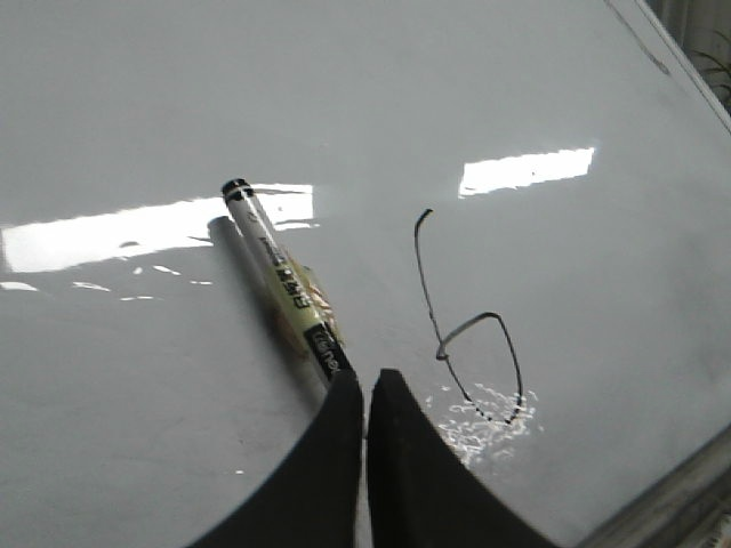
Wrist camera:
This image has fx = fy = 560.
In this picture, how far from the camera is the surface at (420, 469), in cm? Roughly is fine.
about 8 cm

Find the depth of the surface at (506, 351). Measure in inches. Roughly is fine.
about 13 in

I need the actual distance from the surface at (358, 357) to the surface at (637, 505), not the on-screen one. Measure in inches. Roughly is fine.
about 7 in

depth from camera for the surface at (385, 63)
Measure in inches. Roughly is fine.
about 15 in

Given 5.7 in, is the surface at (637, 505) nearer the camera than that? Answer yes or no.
no

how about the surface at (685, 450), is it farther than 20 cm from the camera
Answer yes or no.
yes

